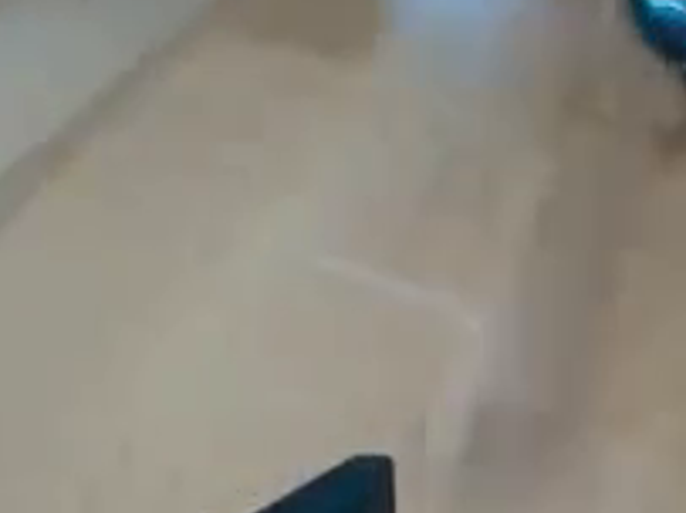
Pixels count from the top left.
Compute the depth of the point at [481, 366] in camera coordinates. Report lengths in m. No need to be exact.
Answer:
0.19 m
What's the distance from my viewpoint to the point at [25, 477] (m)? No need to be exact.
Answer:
0.18 m
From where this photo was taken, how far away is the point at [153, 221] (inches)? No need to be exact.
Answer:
9 in
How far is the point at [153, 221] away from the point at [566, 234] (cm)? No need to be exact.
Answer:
8 cm
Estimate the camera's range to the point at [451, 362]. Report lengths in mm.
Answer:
194 mm
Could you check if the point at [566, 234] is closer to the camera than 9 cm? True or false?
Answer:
false
